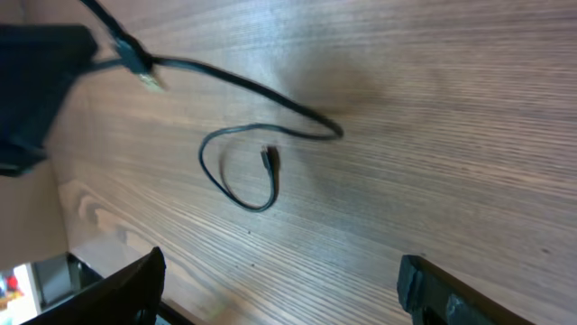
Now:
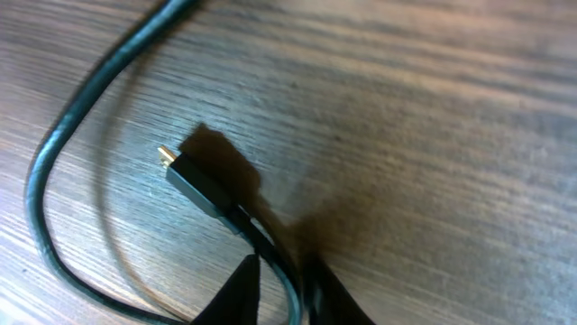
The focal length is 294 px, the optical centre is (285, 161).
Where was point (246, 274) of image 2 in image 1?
on the gripper
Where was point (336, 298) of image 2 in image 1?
on the gripper
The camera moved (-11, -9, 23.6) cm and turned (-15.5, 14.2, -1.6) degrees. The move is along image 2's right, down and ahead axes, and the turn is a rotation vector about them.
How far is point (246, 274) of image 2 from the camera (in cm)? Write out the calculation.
In image 1: it moves with the camera, so can't triangulate
Estimated depth ≈ 7.6 cm
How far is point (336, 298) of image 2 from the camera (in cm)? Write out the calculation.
In image 1: it moves with the camera, so can't triangulate
Estimated depth ≈ 6.5 cm
